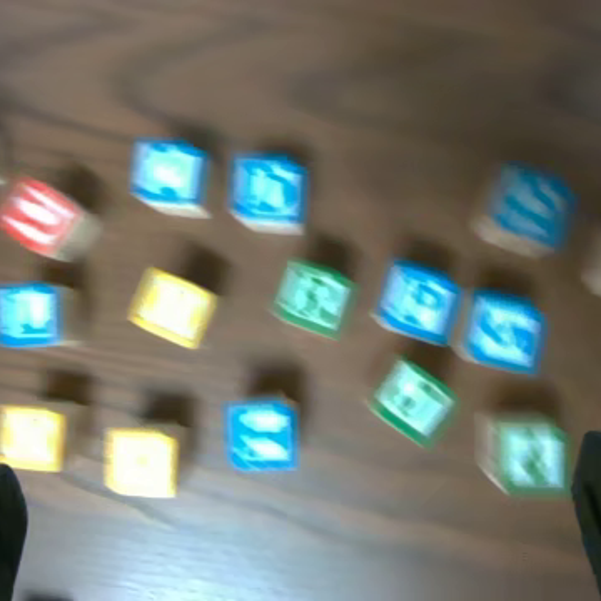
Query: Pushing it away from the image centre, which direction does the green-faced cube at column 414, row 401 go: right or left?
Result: right
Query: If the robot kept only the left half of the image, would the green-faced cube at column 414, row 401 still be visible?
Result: no
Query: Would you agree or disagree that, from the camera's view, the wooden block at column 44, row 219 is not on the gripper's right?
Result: agree
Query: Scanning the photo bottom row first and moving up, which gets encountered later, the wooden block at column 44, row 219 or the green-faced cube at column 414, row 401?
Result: the wooden block
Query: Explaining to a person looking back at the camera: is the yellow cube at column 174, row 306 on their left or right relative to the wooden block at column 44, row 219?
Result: left
